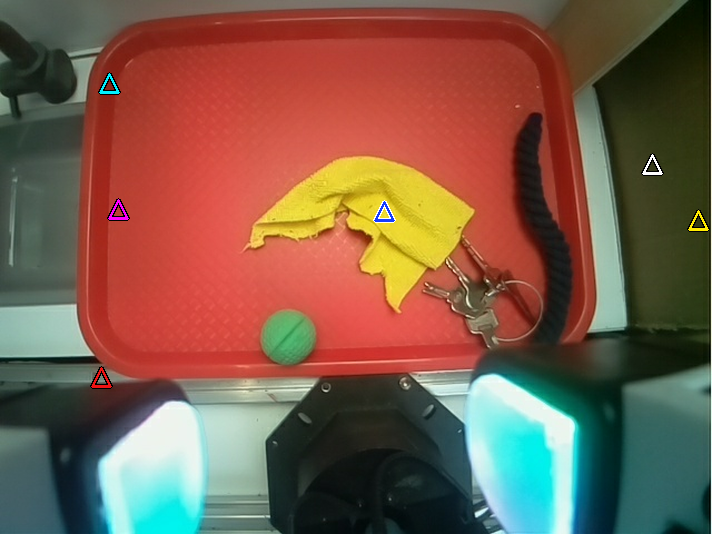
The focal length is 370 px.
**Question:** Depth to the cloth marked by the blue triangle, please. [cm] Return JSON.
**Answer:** {"answer_cm": 29.9}

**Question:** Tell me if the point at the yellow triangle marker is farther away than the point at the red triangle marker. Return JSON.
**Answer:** {"answer": false}

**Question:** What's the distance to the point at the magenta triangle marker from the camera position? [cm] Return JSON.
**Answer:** {"answer_cm": 30.4}

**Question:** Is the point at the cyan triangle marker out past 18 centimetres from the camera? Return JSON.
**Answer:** {"answer": true}

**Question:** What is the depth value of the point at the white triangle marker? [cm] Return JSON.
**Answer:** {"answer_cm": 27.7}

